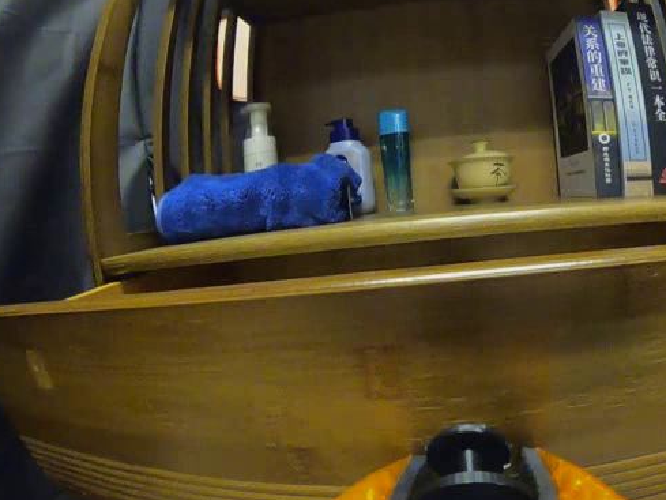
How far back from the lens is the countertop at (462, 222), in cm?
It's 26.1 cm away.

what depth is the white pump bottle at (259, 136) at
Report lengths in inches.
It's 23.1 in away.

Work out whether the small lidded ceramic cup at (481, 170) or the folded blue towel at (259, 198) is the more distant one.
That would be the small lidded ceramic cup.

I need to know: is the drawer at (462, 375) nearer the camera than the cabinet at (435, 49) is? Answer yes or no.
Yes

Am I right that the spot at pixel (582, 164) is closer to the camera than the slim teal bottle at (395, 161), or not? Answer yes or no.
Yes

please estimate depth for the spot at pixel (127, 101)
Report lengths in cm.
Maybe 115.2 cm.

